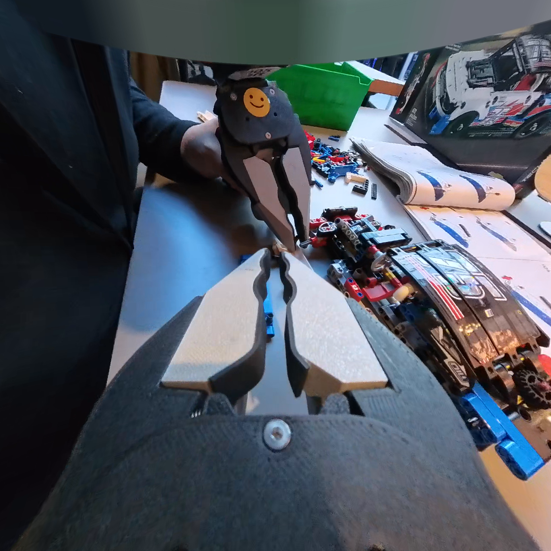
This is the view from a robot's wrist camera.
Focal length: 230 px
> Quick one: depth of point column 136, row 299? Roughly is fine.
Measured from the camera, point column 136, row 299 is 19 cm away.
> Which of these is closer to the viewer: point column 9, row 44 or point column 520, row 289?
Between point column 520, row 289 and point column 9, row 44, the nearer to the camera turns out to be point column 9, row 44.
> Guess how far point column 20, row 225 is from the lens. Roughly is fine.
In camera coordinates, point column 20, row 225 has a depth of 11 cm.
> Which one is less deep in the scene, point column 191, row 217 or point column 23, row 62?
Of point column 191, row 217 and point column 23, row 62, nearest the camera position is point column 23, row 62.
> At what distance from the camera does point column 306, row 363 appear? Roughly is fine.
The distance from the camera to point column 306, row 363 comes out to 7 cm.
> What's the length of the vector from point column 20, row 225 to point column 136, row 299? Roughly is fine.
The estimated distance from point column 136, row 299 to point column 20, row 225 is 10 cm.
